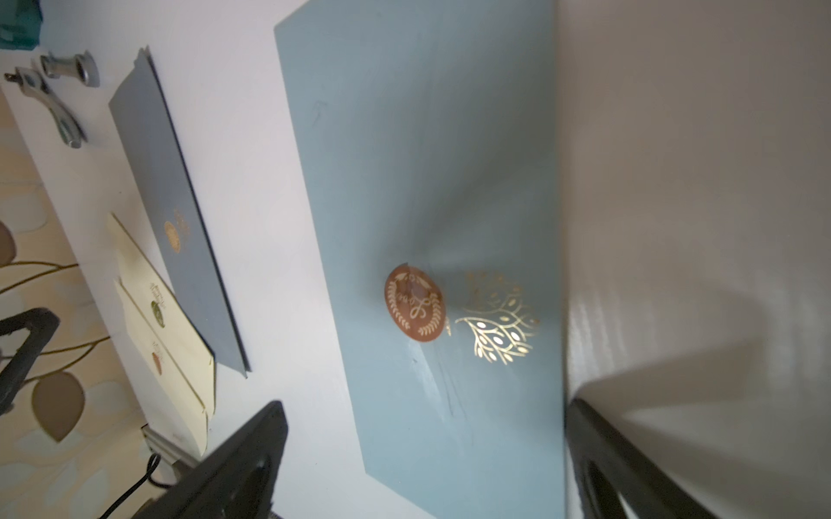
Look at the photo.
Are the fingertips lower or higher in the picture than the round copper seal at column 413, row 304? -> Lower.
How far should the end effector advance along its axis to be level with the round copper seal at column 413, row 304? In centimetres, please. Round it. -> 4 cm.
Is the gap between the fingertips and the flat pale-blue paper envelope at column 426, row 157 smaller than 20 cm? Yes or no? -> Yes.
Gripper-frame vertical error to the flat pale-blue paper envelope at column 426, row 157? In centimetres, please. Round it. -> 7 cm up.
